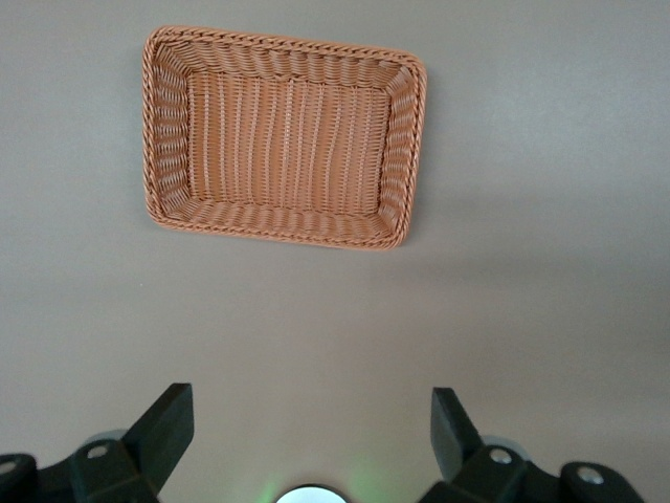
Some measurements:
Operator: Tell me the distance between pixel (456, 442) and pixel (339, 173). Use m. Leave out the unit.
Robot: 0.485
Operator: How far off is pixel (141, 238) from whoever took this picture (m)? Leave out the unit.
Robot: 0.595
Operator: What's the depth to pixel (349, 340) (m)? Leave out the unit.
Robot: 0.630
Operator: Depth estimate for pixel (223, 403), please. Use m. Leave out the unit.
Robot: 0.656
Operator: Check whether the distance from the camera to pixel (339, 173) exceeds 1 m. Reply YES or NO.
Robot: NO
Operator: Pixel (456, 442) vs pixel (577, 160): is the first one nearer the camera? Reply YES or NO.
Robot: YES
